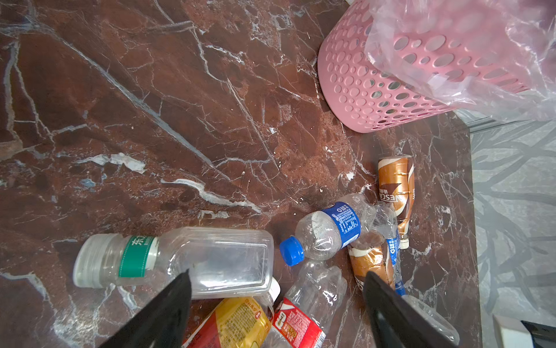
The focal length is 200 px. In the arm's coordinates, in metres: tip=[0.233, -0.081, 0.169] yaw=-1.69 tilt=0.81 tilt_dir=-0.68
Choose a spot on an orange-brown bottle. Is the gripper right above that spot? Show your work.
Orange-brown bottle: pixel (396, 168)
Spot straight below the gripper: (221, 253)
Gap right in the image ≈ 0.312 m
Gap up in the image ≈ 0.109 m
Image right, in the arm's axes = (cos(yaw), sin(yaw)) = (cos(-1.69), sin(-1.69)) = (-0.119, -0.993)
Image up, in the arm's axes = (-sin(yaw), cos(yaw)) = (0.993, -0.119)
Move = gap right * image right + gap up * image up = 0.312 * (-0.119, -0.993) + 0.109 * (0.993, -0.119) = (0.071, -0.323) m
New position = tip + move = (0.233, -0.081) + (0.071, -0.323) = (0.304, -0.404) m
Distance to move = sqrt(0.071^2 + (-0.323)^2) = 0.331 m
Lined up (within 0.02 m)? 0.331 >= 0.02, so no
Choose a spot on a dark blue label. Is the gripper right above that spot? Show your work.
Dark blue label: pixel (340, 212)
Spot straight below the gripper: (221, 253)
Gap right in the image ≈ 0.165 m
Gap up in the image ≈ 0.036 m
Image right, in the arm's axes = (cos(yaw), sin(yaw)) = (cos(-1.69), sin(-1.69)) = (-0.119, -0.993)
Image up, in the arm's axes = (-sin(yaw), cos(yaw)) = (0.993, -0.119)
Move = gap right * image right + gap up * image up = 0.165 * (-0.119, -0.993) + 0.036 * (0.993, -0.119) = (0.016, -0.168) m
New position = tip + move = (0.233, -0.081) + (0.016, -0.168) = (0.249, -0.249) m
Distance to move = sqrt(0.016^2 + (-0.168)^2) = 0.169 m
Lined up (within 0.02 m)? 0.169 >= 0.02, so no
